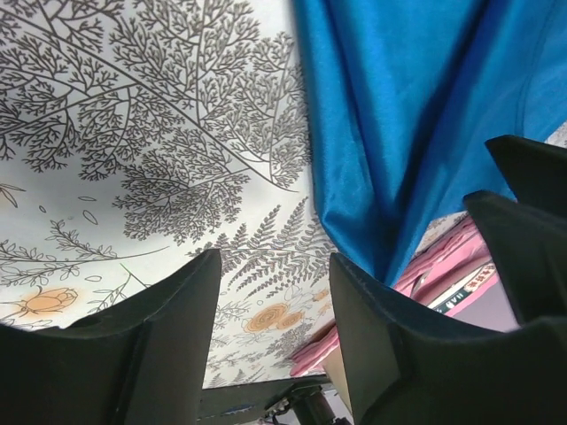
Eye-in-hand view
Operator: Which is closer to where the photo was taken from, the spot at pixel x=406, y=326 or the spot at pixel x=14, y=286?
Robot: the spot at pixel x=406, y=326
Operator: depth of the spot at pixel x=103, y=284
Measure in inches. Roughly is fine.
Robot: 6 inches
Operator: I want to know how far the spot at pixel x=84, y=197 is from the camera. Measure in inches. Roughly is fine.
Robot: 5 inches
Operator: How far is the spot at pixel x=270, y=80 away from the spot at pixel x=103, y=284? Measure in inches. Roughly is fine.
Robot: 5 inches
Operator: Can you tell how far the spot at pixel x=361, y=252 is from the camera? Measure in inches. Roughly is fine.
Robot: 9 inches
